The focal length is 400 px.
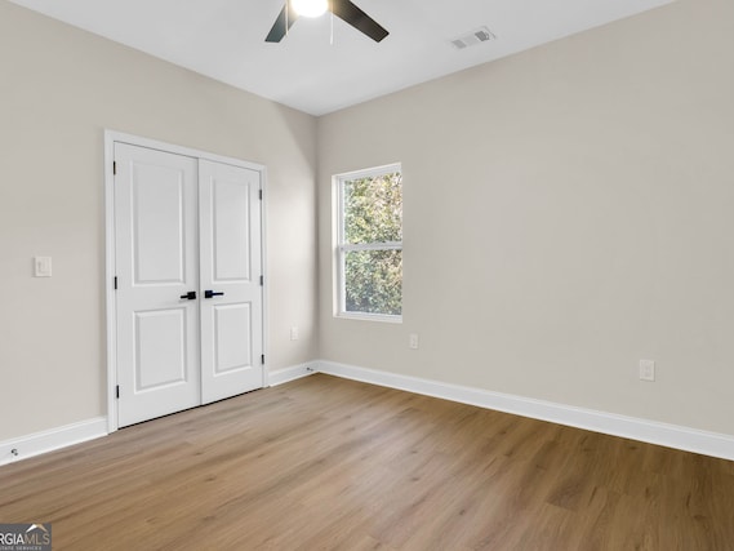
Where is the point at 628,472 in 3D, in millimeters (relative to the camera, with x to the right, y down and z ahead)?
(1482, 1116, 2233)

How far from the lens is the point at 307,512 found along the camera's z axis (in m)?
1.96

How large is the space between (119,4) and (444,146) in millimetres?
2509

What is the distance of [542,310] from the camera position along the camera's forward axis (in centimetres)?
306

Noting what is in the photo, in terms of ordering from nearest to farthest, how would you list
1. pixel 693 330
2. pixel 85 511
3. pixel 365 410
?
pixel 85 511 < pixel 693 330 < pixel 365 410

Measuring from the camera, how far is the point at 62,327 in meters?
2.80

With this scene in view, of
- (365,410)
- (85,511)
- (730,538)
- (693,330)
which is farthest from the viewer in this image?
(365,410)

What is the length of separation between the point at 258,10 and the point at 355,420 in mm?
2927

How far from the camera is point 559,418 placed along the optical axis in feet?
9.74

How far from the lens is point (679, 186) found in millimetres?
2505

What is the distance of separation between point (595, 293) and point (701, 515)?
1402 millimetres

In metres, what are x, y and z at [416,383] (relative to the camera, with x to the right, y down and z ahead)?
(0.46, 1.02, 3.78)

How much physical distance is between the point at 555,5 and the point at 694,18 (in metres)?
0.85

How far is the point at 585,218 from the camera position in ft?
9.38

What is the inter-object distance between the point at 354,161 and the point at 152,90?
1.85 m

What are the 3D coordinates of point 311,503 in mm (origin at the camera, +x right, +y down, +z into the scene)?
(-274, 1138, 2027)

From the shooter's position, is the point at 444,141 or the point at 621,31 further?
the point at 444,141

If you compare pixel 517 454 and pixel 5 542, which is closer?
pixel 5 542

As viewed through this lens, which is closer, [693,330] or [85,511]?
[85,511]

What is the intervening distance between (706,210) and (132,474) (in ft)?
12.4

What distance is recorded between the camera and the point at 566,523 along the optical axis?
1819mm

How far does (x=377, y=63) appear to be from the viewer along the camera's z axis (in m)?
3.34

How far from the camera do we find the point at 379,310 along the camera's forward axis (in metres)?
4.17
